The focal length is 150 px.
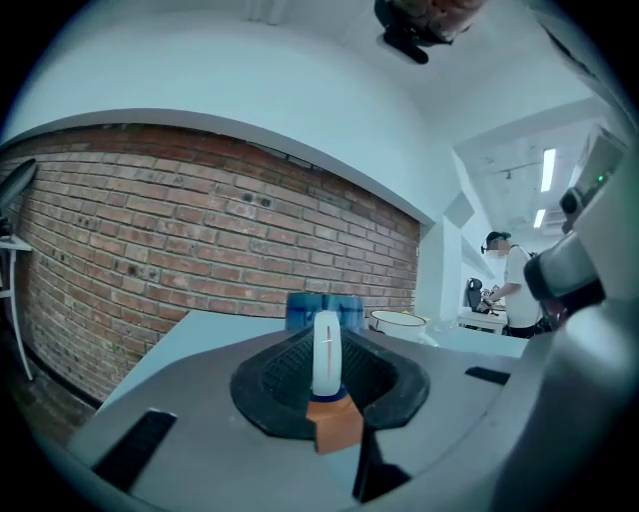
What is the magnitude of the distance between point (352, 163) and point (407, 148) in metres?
0.604

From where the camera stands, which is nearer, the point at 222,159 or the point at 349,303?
the point at 349,303

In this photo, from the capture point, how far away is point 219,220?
0.468 meters

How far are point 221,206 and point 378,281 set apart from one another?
2.668ft

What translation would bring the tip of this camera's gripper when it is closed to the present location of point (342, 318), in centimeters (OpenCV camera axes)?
(0.9, -0.1, 0.8)

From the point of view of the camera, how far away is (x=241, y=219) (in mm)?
504

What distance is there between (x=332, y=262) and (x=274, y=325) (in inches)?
13.92

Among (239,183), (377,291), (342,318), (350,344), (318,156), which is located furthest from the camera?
(377,291)

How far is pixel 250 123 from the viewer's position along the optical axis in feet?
1.298

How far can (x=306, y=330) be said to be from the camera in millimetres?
99

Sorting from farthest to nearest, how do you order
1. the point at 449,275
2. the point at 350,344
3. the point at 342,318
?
the point at 449,275 > the point at 342,318 > the point at 350,344

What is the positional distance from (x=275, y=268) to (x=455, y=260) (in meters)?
1.241

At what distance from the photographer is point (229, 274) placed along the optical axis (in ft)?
1.564

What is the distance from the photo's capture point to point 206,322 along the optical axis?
0.359m

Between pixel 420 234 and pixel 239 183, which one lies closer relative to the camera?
pixel 239 183

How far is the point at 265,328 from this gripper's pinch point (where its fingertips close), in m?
0.426

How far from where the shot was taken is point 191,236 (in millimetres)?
421

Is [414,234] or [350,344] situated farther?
[414,234]

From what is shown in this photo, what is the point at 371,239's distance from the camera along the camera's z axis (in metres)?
0.783

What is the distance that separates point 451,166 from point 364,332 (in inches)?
52.80

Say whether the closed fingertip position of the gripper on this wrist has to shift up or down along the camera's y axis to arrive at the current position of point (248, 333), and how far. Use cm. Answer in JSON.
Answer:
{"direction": "down", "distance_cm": 17.2}

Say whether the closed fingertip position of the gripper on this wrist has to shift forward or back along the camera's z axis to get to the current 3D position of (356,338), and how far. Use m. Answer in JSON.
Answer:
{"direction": "back", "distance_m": 0.021}

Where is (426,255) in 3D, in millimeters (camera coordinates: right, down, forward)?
(735, 5, 944)

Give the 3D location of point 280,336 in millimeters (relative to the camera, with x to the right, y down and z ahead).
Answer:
(-28, 53, 89)

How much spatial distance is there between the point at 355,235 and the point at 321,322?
0.669m

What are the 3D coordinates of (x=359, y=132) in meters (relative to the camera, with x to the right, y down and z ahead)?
(0.186, -0.613, 0.623)

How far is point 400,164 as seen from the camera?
0.752 m
